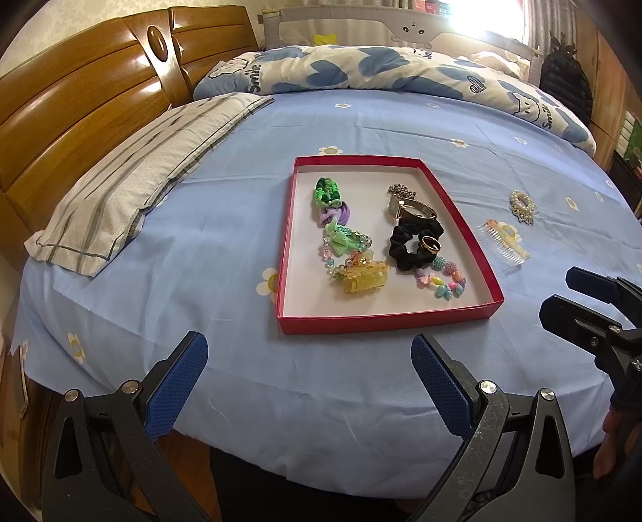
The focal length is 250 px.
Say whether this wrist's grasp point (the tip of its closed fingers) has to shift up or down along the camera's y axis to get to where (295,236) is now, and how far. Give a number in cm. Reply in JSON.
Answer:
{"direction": "up", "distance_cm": 6.8}

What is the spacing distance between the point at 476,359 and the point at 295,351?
0.163 m

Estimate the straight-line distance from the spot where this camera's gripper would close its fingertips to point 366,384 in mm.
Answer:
87

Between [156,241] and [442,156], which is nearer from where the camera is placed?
[156,241]

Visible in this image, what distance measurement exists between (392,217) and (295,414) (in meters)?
0.252

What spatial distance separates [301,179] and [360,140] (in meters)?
0.189

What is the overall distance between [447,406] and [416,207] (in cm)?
29.3

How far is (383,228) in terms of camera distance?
28.9 centimetres

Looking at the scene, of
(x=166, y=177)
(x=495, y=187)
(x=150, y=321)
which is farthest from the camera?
(x=166, y=177)

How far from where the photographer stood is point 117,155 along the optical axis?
46.7 cm

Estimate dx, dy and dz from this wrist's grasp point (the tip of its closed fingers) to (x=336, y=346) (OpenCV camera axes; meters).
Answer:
(0.022, 0.033, 0.067)

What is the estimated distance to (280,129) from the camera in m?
0.521

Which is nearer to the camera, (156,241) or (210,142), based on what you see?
(156,241)

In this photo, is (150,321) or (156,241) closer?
(150,321)

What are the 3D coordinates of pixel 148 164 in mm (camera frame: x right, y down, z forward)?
(-310, -193, 373)

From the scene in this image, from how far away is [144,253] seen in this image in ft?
0.954

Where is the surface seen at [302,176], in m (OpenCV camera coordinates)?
(-0.011, -0.140, 0.375)

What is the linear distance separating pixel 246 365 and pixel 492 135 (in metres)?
0.785

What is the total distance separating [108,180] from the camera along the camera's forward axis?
1.157 feet

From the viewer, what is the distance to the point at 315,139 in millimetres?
469

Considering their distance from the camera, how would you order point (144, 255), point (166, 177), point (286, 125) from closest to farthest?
point (144, 255)
point (166, 177)
point (286, 125)

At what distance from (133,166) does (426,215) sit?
0.518 meters

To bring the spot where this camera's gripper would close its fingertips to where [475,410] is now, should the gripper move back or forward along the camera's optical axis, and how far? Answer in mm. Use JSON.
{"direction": "back", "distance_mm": 76}

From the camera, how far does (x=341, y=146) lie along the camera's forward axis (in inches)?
17.37

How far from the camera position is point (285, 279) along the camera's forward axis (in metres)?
0.241

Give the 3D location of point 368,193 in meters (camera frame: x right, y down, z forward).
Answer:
(0.084, -0.101, 0.337)

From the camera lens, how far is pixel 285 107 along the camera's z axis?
0.635 meters
